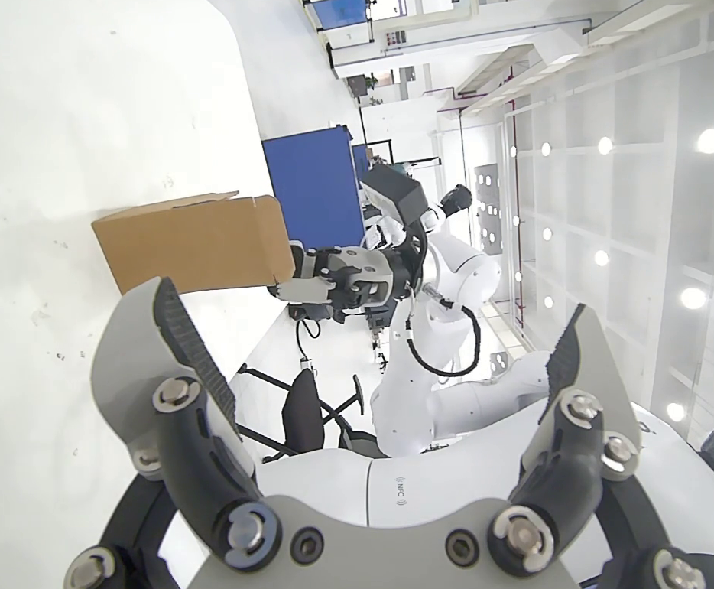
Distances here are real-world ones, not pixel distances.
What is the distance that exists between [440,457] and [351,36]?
6773 millimetres

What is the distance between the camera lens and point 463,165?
262.25 inches

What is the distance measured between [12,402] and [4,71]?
24.5cm

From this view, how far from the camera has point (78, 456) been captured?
29.0cm

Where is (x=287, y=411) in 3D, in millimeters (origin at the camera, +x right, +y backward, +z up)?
(-295, -1585, -499)

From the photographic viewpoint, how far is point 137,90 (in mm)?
430

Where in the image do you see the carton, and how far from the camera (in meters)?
(189,254), 0.344 meters

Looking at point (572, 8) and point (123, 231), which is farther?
point (572, 8)

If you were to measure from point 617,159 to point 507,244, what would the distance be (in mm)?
2377

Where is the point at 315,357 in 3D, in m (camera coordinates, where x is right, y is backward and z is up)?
(-0.399, -3.584, -0.611)

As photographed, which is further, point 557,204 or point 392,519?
point 557,204

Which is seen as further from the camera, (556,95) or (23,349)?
(556,95)

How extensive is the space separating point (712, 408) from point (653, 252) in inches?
96.51

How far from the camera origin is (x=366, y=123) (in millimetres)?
6638

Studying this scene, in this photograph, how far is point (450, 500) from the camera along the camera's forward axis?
0.42m

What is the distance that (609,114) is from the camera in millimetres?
5084

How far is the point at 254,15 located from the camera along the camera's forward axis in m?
3.25

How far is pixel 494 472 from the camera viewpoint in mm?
427
